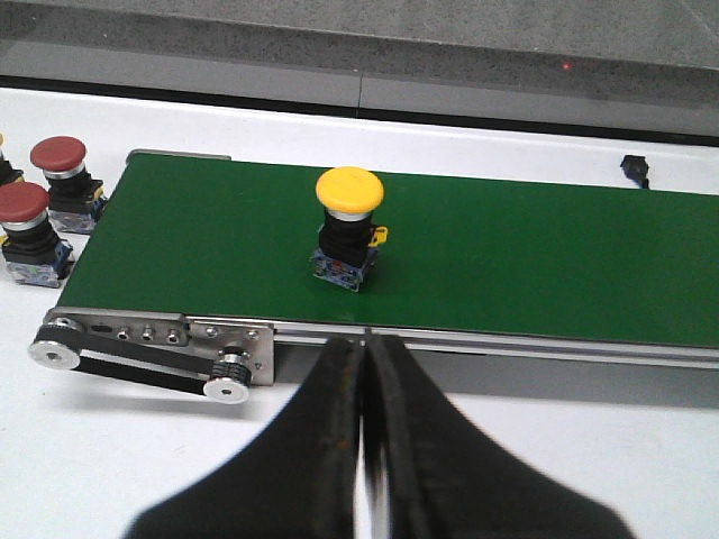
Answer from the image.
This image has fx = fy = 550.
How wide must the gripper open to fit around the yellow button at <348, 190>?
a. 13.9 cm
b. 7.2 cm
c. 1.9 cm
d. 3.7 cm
d

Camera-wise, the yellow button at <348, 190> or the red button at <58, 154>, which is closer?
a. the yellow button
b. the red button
a

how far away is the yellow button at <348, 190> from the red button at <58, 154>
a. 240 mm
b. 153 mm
a

